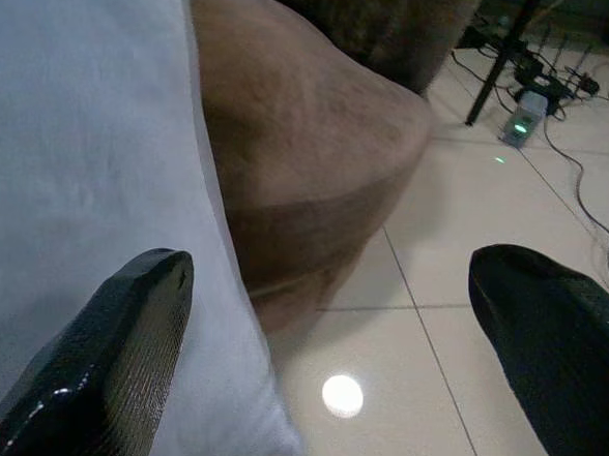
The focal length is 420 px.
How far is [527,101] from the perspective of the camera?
1288mm

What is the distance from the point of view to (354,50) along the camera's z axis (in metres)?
0.55

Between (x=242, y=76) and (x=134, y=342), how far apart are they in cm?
36.0

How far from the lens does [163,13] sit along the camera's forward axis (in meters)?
0.20

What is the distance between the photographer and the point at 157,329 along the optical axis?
0.256 ft

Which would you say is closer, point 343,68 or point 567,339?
point 567,339

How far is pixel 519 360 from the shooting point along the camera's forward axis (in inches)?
3.35

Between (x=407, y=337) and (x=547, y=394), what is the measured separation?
706 millimetres

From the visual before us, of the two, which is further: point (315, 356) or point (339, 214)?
point (315, 356)

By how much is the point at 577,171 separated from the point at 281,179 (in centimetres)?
125.5

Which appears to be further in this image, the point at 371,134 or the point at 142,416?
the point at 371,134

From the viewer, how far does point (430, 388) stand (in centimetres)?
69.2

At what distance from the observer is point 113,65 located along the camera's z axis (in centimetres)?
18.5

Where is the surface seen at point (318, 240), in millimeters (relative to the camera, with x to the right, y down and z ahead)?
(14, 13, 454)

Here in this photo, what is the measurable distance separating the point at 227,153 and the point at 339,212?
0.14 m

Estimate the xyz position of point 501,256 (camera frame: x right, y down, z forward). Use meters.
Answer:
(0.042, 0.006, 0.091)

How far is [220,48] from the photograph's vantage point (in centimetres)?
40.3
